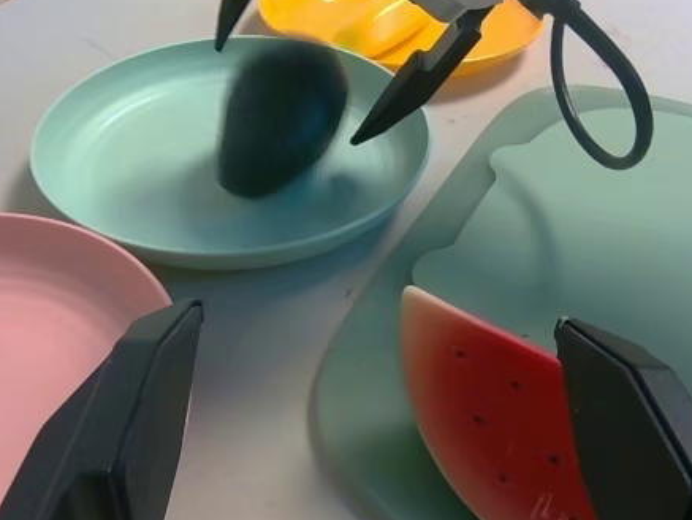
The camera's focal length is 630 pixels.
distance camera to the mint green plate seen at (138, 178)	32.3 centimetres.
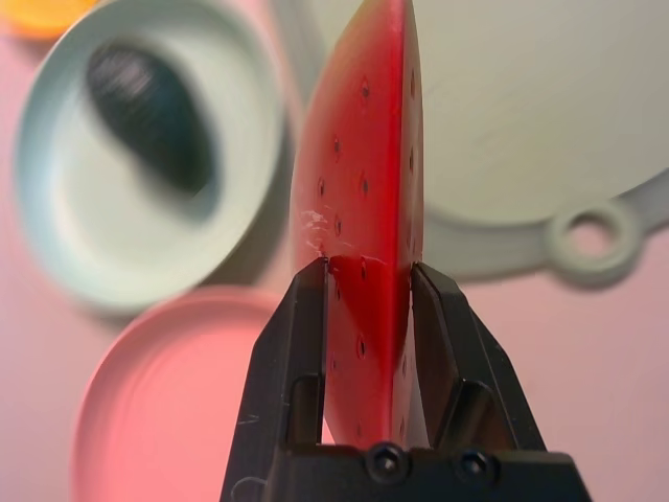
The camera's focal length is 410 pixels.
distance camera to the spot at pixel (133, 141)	22.4 centimetres.
